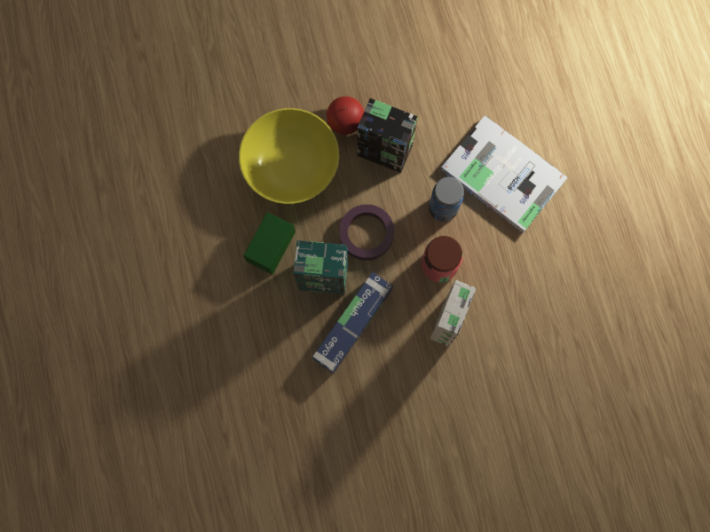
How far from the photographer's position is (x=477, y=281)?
181.1 cm

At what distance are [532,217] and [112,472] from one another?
0.949 metres

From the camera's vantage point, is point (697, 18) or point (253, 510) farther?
point (697, 18)

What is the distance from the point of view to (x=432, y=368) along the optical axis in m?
1.774

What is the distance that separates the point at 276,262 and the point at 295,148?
247 mm

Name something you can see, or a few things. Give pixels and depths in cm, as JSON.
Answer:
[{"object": "jar", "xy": [445, 199], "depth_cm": 172.4}, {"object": "book", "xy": [504, 174], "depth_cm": 183.4}]

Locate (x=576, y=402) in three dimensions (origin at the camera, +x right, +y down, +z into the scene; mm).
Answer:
(425, 263, 1760)

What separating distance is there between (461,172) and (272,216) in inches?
15.36

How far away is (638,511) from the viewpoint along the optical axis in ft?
5.632

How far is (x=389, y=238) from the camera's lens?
1.805m

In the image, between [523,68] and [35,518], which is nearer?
[35,518]

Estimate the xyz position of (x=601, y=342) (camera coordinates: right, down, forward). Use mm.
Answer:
(479, 149, 1784)

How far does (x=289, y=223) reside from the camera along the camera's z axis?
177.8 cm

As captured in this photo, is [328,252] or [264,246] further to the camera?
[264,246]

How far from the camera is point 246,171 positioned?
1812mm

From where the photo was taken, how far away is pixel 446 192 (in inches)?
67.96

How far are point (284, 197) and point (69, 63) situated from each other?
0.544 m

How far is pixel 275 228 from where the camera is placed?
177.6cm
